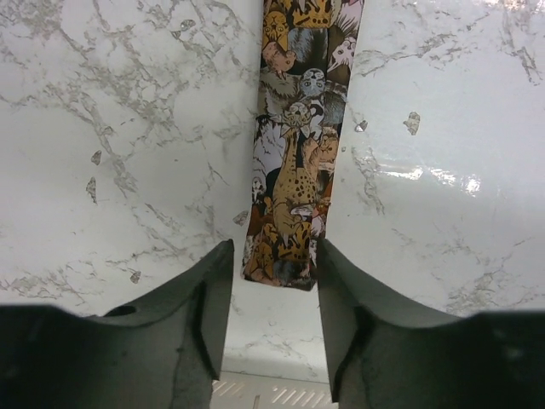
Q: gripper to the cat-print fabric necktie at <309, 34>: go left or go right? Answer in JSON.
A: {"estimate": "right"}
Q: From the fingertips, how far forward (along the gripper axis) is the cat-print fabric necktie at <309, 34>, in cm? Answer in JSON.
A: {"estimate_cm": 7.0}
